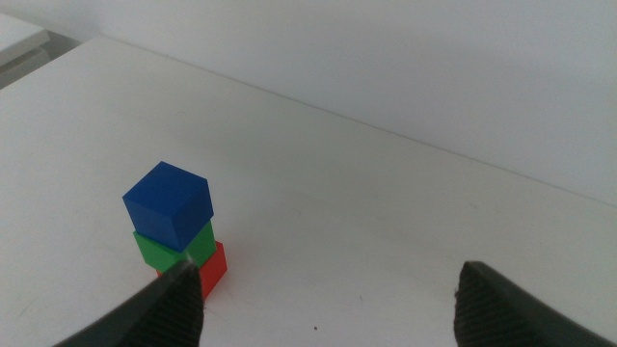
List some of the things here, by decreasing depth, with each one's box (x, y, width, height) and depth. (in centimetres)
- red cube: [200, 241, 28, 58]; 46.5 cm
- green cube: [133, 221, 83, 51]; 42.0 cm
- blue cube: [122, 162, 91, 91]; 37.4 cm

